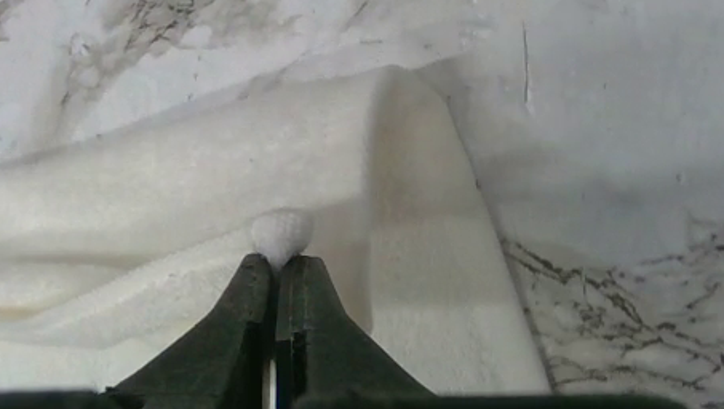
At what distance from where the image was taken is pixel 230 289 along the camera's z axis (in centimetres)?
11.7

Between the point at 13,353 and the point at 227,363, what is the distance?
0.197 meters

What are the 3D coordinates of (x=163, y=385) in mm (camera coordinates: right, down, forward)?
(-23, 21, 78)

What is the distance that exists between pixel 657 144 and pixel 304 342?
0.119 meters

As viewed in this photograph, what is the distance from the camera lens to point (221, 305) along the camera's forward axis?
0.359ft

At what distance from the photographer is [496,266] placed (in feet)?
0.645

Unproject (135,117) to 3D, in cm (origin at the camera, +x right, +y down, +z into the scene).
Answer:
(-8.4, -3.2, 24.9)

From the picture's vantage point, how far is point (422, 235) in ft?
0.647

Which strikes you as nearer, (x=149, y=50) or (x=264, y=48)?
(x=264, y=48)

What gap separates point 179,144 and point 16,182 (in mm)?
83

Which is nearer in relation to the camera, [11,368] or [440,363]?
[440,363]

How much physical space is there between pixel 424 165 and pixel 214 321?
10.6 cm

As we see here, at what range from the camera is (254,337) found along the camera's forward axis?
0.099 m

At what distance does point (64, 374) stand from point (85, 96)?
4.07 inches

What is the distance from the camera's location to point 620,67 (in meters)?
0.175

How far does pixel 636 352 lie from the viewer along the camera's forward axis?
0.186m

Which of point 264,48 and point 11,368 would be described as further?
point 11,368

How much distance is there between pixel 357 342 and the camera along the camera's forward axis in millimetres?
95

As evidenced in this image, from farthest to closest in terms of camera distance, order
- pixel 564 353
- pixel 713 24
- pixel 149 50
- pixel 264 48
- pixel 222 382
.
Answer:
pixel 149 50 > pixel 264 48 > pixel 564 353 > pixel 713 24 > pixel 222 382

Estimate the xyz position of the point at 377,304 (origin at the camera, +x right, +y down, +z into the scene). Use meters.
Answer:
(0.004, 0.028, 0.199)

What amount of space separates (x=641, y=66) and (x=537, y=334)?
0.077m

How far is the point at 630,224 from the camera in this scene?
0.181 meters

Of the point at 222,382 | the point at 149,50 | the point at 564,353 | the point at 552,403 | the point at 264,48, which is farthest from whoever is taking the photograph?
the point at 149,50
